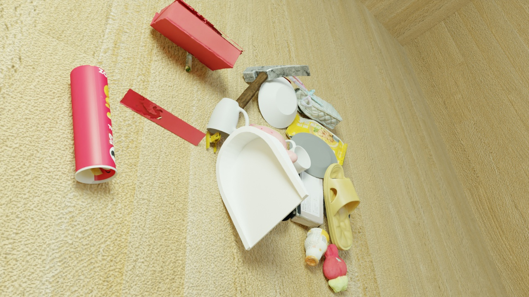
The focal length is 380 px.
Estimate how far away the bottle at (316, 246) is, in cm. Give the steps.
Endpoints: (321, 228), (309, 265)
Actual size ≈ 10.5 cm
Size in the image = √((321 - 309)² + (265 - 228)²) = 39 px
Depth = focal length × actual size / size in the image = 380 × 10.5 / 39 = 102.3 cm
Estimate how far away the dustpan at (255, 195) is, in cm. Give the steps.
Endpoints: (232, 131), (278, 223)
Actual size ≈ 23.3 cm
Size in the image = √((278 - 232)² + (223 - 131)²) = 103 px
Depth = focal length × actual size / size in the image = 380 × 23.3 / 103 = 86.0 cm
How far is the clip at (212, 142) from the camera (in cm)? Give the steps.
Endpoints: (213, 133), (213, 152)
Actual size ≈ 4.8 cm
Size in the image = 152 - 133 = 19 px
Depth = focal length × actual size / size in the image = 380 × 4.8 / 19 = 96.0 cm
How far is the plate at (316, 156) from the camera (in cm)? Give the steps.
Endpoints: (302, 132), (322, 178)
Actual size ≈ 15.9 cm
Size in the image = √((322 - 302)² + (178 - 132)²) = 50 px
Depth = focal length × actual size / size in the image = 380 × 15.9 / 50 = 120.8 cm
